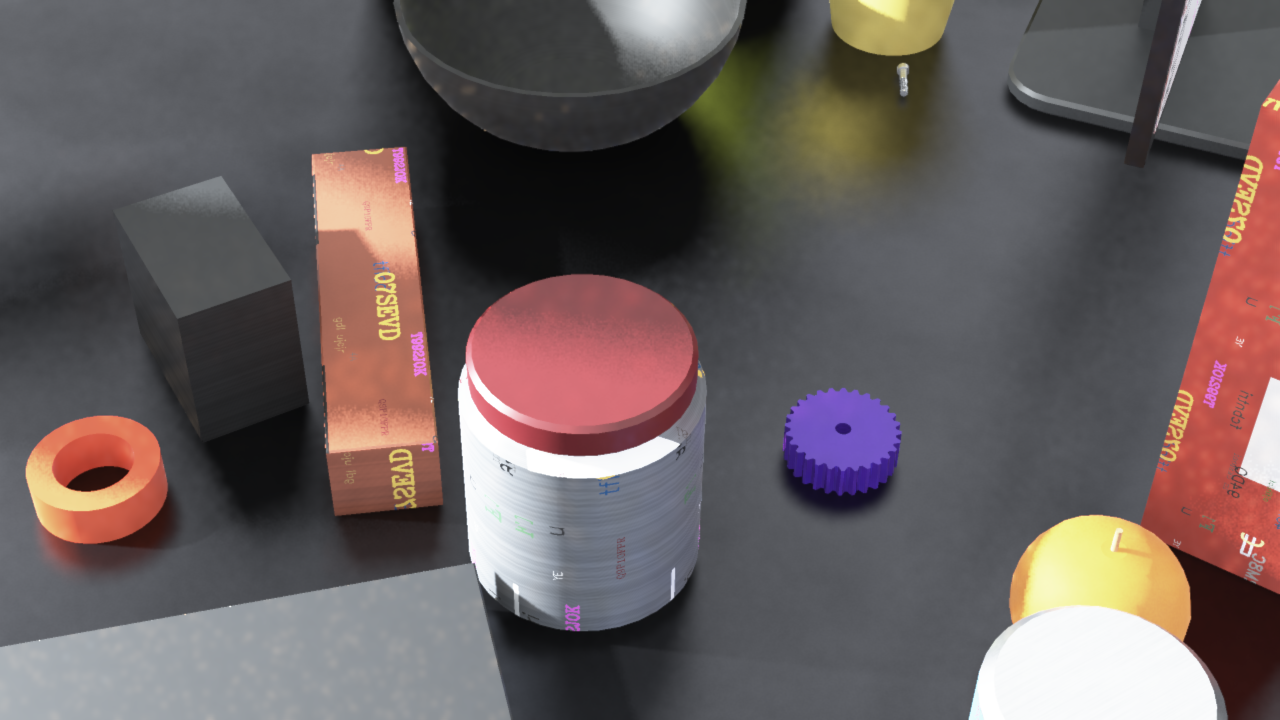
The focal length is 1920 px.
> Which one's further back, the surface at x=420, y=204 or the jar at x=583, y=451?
The surface at x=420, y=204 is the more distant one.
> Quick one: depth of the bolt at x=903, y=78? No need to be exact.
Estimated at 98cm.
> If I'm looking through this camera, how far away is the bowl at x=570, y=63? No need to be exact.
It's about 99cm away.
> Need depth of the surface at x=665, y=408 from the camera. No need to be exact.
66cm or so.
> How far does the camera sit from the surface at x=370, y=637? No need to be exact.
69cm, roughly.
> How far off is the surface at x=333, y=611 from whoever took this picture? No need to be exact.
Its depth is about 70cm.
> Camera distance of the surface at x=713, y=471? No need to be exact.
About 79cm.
